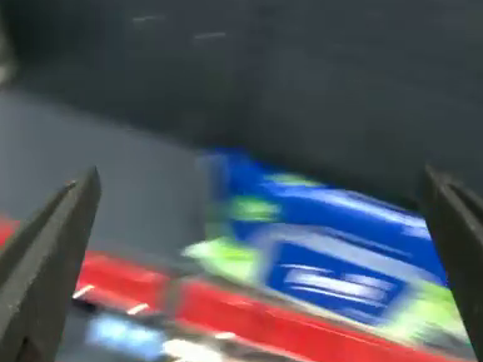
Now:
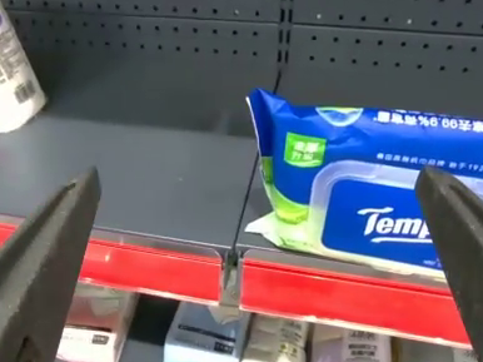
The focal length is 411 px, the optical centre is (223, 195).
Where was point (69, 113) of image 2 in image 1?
[27, 93]
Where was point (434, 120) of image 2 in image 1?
[368, 206]
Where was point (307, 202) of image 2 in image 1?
[253, 247]
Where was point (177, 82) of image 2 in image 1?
[143, 77]
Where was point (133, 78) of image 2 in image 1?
[98, 64]
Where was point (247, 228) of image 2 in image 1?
[190, 250]
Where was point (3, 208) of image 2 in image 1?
out of view
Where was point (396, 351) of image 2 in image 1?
hidden
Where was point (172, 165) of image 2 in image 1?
[127, 171]
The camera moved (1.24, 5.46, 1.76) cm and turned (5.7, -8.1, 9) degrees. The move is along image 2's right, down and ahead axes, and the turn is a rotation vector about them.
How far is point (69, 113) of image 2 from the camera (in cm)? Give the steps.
In image 1: (27, 93)
Lens distortion: small
Without the rotation = (27, 93) rotated by (-5.7, 8.1, -9) degrees = (87, 165)
Disparity in y = 165 - 113 = 52 px
Pixels from centre = 165 - 195 = -30 px
Depth = (focal length * move down - pixels from centre * move ahead) / disparity = (411 * 5.46 - (-30) * 1.76) / 52 = (2244.06 - (-52.8)) / 52 = 2296.86 / 52 = 44.2 cm
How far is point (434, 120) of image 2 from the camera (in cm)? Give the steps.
In image 1: (368, 206)
Lens distortion: small
Without the rotation = (368, 206) rotated by (-5.7, 8.1, -9) degrees = (441, 220)
Disparity in y = 220 - 120 = 100 px
Pixels from centre = 220 - 195 = 25 px
Depth = (focal length * move down - pixels from centre * move ahead) / disparity = (411 * 5.46 - 25 * 1.76) / 100 = (2244.06 - 44) / 100 = 2200.06 / 100 = 22.0 cm
